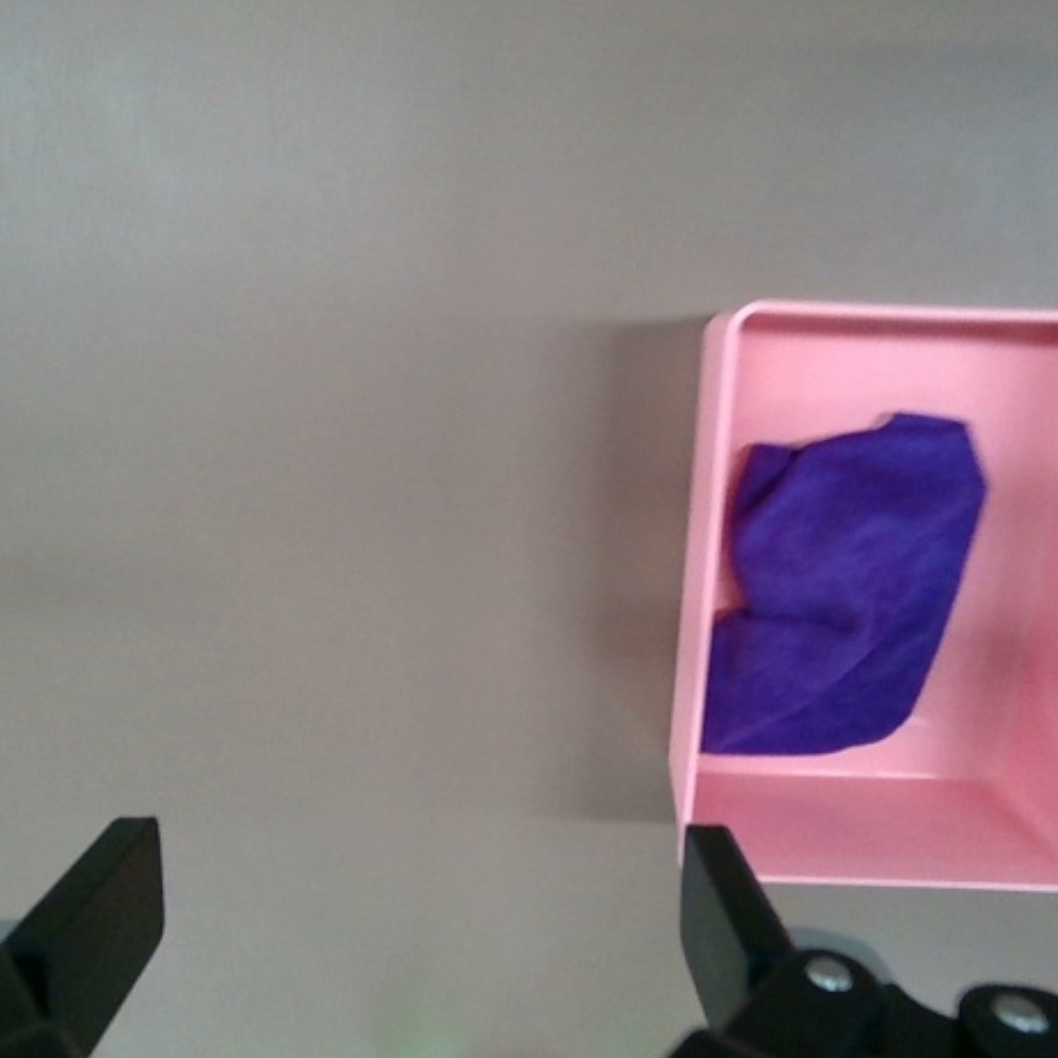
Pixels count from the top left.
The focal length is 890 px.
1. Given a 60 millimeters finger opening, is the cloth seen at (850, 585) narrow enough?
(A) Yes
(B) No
(B) No
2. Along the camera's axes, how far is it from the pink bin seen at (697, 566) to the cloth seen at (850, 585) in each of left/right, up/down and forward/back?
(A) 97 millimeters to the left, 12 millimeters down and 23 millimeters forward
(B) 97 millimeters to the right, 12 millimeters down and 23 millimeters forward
(B) 97 millimeters to the right, 12 millimeters down and 23 millimeters forward
